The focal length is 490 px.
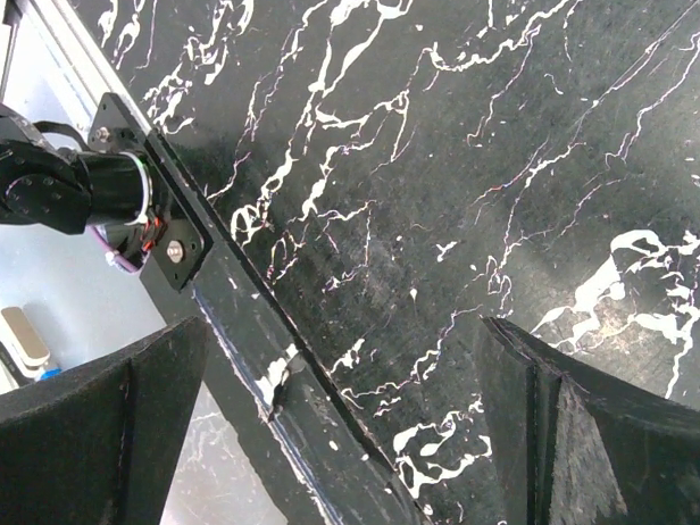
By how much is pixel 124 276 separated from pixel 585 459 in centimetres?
51.3

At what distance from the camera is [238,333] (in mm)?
414

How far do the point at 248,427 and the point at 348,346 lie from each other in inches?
5.60

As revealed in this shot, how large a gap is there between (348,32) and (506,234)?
15.8cm

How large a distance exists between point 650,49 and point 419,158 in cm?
12.2

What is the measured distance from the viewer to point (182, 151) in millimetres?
423

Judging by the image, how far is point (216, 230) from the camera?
0.416m

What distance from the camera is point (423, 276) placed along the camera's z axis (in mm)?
294

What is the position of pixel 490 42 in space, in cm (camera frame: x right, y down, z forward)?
(7.2, -11.3, 25.1)

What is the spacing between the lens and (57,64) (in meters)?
0.539

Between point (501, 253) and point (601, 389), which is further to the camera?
point (501, 253)

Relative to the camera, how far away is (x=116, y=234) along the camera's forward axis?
1.663ft

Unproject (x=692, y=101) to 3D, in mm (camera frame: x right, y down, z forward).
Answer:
(145, -68, 202)

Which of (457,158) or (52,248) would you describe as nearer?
(457,158)

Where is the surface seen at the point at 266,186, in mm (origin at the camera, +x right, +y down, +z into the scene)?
(-61, -55, 365)

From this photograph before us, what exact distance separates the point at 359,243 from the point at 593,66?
163mm

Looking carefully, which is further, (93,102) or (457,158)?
(93,102)

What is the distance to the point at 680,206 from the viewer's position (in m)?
0.210

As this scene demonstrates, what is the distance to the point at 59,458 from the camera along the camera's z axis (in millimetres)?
78

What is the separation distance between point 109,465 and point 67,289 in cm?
59.0

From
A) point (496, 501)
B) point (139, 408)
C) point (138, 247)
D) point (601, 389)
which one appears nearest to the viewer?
point (601, 389)

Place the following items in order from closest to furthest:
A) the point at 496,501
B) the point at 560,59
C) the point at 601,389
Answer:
the point at 601,389
the point at 560,59
the point at 496,501

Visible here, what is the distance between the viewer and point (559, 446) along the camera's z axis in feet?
0.280
